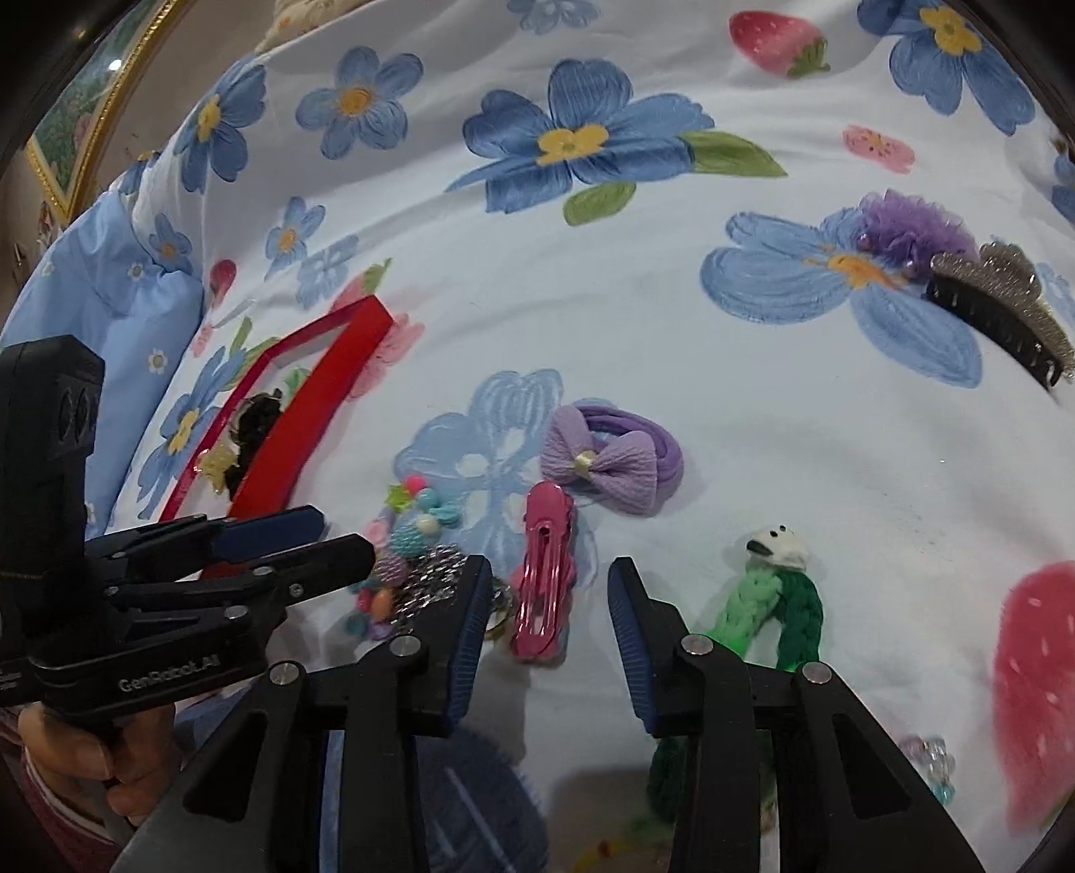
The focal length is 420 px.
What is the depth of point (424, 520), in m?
0.16
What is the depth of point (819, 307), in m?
0.14
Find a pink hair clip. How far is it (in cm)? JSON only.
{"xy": [545, 578], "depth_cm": 12.7}
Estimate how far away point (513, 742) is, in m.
0.10
